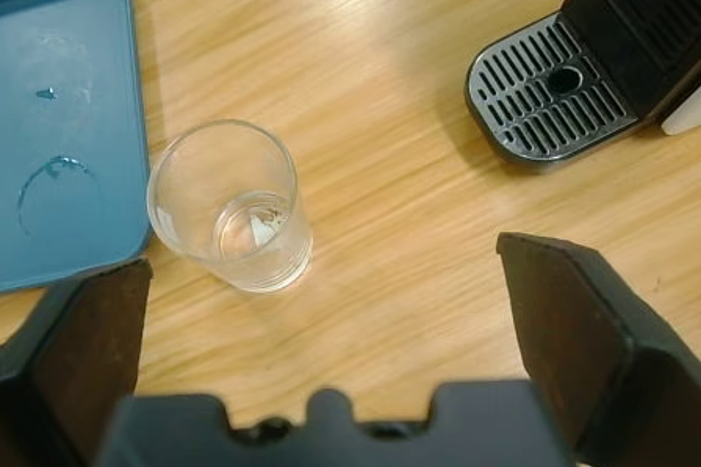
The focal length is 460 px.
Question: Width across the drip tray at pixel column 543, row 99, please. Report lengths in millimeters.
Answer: 76 millimeters

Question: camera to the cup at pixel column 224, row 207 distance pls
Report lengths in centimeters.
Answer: 30.3 centimeters

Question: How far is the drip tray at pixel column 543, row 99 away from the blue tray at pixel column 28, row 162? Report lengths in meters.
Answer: 0.339 meters

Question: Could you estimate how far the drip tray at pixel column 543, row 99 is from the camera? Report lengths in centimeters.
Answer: 26.7 centimeters

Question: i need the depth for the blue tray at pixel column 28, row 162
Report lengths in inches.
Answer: 12.8 inches

